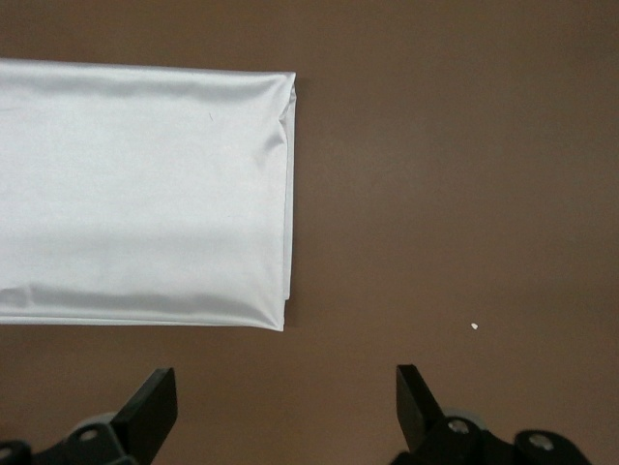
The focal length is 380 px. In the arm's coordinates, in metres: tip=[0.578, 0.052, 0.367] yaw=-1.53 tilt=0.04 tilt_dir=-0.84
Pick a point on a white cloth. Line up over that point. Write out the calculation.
White cloth: at (147, 176)
Spot straight below the gripper: (292, 253)
Error right in the picture ≈ -0.196 m
Error up in the picture ≈ 0.110 m
Picture right, in the arm's axes = (cos(yaw), sin(yaw)) = (cos(-1.53), sin(-1.53)) = (0.041, -0.999)
Picture up, in the arm's axes = (-sin(yaw), cos(yaw)) = (0.999, 0.041)
Move = error right × picture right + error up × picture up = -0.196 × (0.041, -0.999) + 0.110 × (0.999, 0.041) = (0.102, 0.200) m
Goal = tip + move = (0.578, 0.052) + (0.102, 0.200) = (0.680, 0.252) m
Distance to move = √(0.102² + 0.200²) = 0.225 m
Lined up to begin with (within 0.02 m)? 0.225 ≥ 0.02, so no
